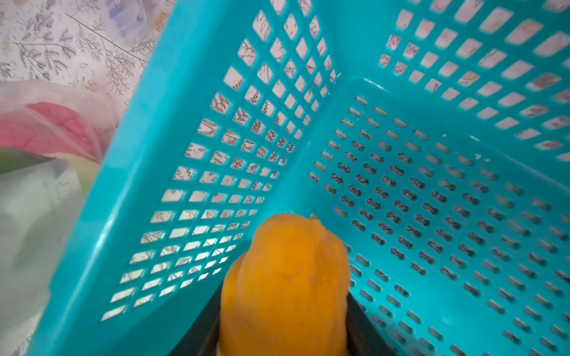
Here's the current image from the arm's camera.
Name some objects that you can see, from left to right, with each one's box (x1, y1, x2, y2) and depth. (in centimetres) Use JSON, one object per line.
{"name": "turquoise plastic basket", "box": [29, 0, 570, 356], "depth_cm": 13.5}
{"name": "clear plastic container", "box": [99, 0, 147, 46], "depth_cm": 18.9}

